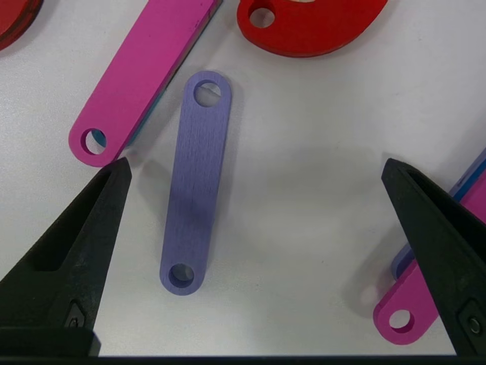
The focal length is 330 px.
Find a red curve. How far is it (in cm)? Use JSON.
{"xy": [310, 25], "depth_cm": 11.9}
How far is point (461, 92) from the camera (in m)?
0.128
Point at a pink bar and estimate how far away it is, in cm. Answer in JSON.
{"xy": [143, 76], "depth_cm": 11.8}
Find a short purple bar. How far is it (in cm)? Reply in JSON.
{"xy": [196, 183], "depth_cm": 12.6}
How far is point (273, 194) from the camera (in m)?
0.133
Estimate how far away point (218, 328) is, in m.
0.139
